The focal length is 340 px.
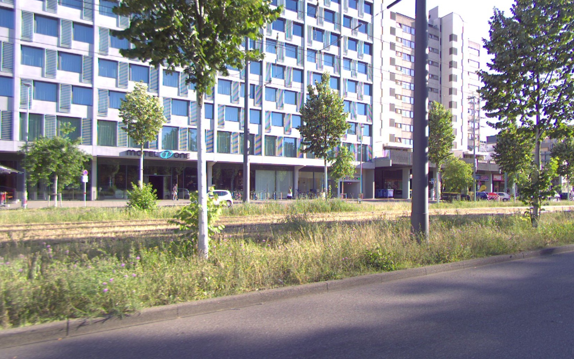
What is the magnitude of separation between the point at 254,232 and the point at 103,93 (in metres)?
30.8

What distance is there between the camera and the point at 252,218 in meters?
12.6

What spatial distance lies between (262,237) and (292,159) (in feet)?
116

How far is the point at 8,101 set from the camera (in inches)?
1164

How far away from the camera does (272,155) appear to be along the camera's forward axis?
41207 millimetres

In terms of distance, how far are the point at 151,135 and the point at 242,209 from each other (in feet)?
17.0

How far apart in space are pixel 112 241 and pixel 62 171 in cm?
2257

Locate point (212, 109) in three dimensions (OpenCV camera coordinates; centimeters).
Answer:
(-820, -744, 3788)

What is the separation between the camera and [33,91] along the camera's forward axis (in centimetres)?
3078

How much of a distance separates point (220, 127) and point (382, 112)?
35.3 meters

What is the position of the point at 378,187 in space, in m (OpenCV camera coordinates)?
(14.04, 1.17, 51.97)

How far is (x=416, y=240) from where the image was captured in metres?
7.46

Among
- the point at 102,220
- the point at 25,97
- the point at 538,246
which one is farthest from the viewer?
the point at 25,97

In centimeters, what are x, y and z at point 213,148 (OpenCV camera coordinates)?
(-806, -328, 3778)

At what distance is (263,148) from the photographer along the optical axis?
4104 cm

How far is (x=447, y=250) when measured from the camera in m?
6.36

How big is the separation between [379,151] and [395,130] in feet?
40.0

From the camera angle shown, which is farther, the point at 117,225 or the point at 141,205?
the point at 141,205

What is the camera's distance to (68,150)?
81.0 ft

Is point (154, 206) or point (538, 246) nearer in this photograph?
point (538, 246)

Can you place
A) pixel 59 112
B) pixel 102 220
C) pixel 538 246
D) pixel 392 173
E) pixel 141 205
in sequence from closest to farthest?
pixel 538 246 → pixel 102 220 → pixel 141 205 → pixel 59 112 → pixel 392 173

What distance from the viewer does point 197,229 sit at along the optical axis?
542 centimetres

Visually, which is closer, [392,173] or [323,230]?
[323,230]
